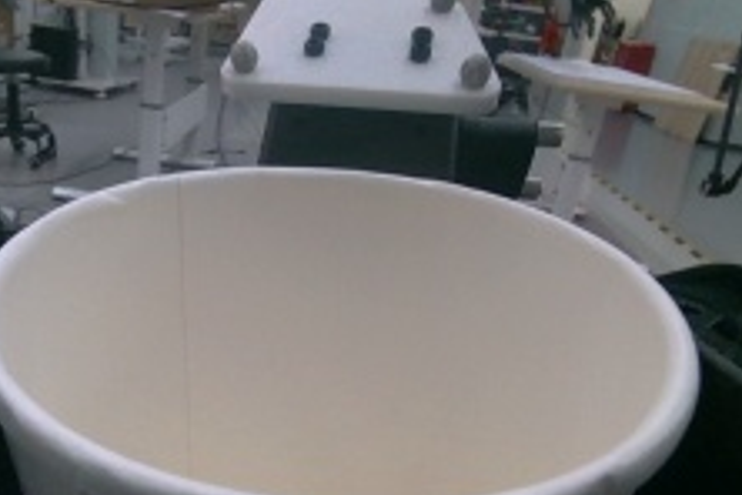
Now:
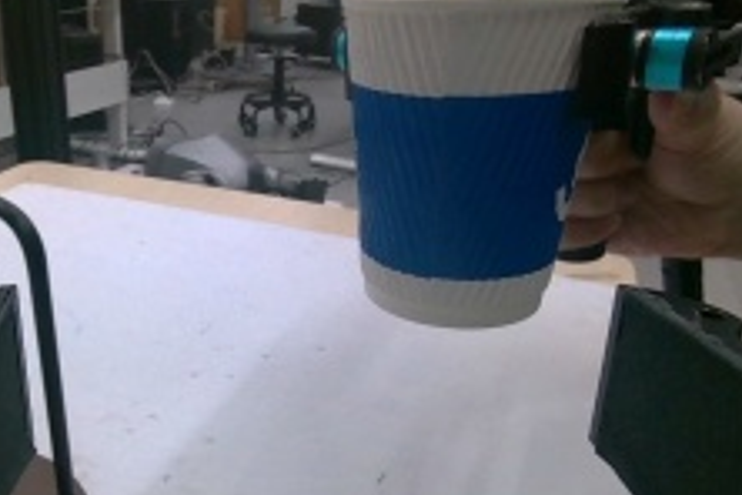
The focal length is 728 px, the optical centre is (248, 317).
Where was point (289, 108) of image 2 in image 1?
[27, 138]
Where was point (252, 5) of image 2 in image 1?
out of view
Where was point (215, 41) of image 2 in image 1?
out of view
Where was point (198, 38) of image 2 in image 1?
out of view
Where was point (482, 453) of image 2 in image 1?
out of view
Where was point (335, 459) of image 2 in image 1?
out of view
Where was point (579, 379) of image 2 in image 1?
out of view
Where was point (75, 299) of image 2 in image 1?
out of view
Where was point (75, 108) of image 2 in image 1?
out of view
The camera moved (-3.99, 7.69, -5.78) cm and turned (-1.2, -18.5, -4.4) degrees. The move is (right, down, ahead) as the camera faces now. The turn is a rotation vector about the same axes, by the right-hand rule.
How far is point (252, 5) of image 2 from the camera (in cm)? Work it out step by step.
Same point in image 1: out of view, so can't triangulate
Depth by eye: about 416.3 cm
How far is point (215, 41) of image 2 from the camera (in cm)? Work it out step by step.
Same point in image 1: out of view, so can't triangulate
Depth by eye: about 433.8 cm
